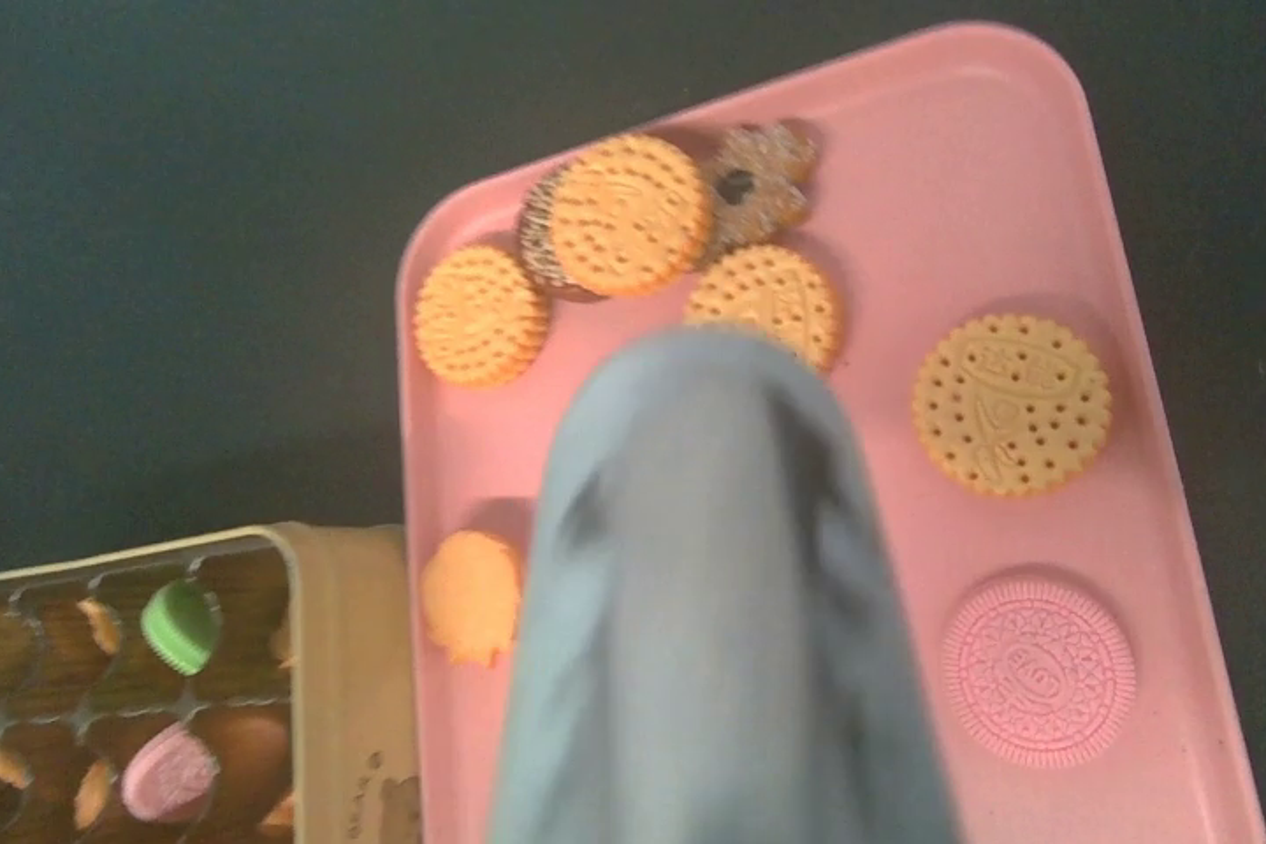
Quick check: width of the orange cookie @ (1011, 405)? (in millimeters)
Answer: 46 millimeters, roughly.
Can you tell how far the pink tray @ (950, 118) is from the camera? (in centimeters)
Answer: About 21.3 centimeters from the camera.
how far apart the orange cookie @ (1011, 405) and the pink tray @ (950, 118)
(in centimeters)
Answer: Just about 8.6 centimeters.
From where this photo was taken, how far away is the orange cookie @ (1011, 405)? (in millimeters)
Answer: Close to 188 millimeters.
